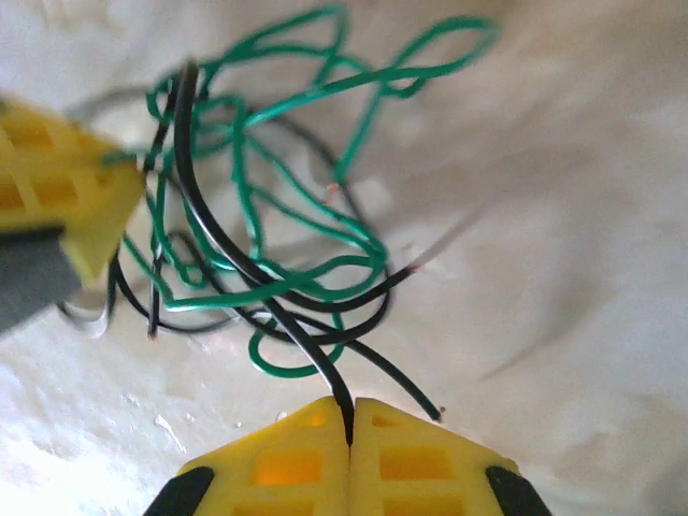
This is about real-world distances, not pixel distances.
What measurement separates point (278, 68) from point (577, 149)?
96 millimetres

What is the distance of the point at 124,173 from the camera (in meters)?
0.130

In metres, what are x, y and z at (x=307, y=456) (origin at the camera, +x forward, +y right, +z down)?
(0.070, -0.006, 0.032)

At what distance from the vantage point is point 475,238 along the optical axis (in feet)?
0.421

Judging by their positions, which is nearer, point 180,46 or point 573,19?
point 573,19

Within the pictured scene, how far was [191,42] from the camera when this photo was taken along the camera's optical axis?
0.147 metres

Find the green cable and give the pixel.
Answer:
(355, 241)

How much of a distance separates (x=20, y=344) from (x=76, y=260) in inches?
4.18

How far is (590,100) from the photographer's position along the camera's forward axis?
0.379 ft

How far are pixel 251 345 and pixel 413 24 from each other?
117 mm

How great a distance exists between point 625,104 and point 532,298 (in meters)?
0.058

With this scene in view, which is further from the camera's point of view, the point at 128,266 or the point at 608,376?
the point at 128,266

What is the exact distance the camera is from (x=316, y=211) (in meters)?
0.142

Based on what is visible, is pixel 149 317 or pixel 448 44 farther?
pixel 149 317

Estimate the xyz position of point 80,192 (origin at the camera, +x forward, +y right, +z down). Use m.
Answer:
(0.120, -0.076, -0.020)

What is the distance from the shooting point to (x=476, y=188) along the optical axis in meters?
0.127

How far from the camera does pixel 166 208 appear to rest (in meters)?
0.158

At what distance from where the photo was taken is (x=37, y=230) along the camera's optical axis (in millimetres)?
108

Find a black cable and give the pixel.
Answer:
[231, 254]
